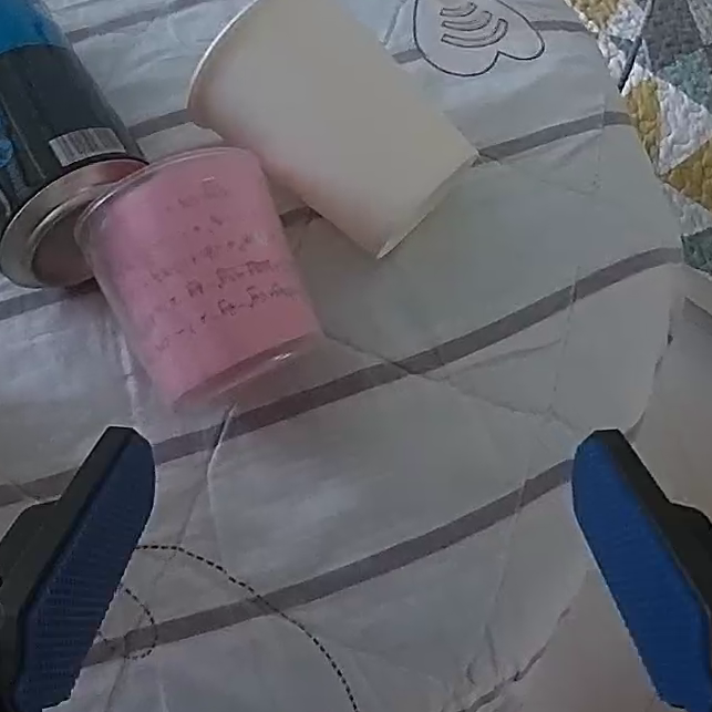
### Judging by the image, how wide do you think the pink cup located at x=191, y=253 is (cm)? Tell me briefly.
The pink cup located at x=191, y=253 measures 5.8 cm across.

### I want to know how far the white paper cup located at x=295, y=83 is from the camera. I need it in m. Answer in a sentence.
The white paper cup located at x=295, y=83 has a depth from the camera of 0.219 m.

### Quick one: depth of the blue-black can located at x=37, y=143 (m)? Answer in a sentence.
The depth of the blue-black can located at x=37, y=143 is 0.199 m.

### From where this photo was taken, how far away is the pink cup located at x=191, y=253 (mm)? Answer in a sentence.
The z-distance from the camera to the pink cup located at x=191, y=253 is 195 mm.

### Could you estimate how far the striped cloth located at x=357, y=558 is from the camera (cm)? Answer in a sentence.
The striped cloth located at x=357, y=558 appears at a camera distance of 21.3 cm.

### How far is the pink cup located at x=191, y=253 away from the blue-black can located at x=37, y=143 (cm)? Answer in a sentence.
The distance separating the pink cup located at x=191, y=253 and the blue-black can located at x=37, y=143 is roughly 6.5 cm.

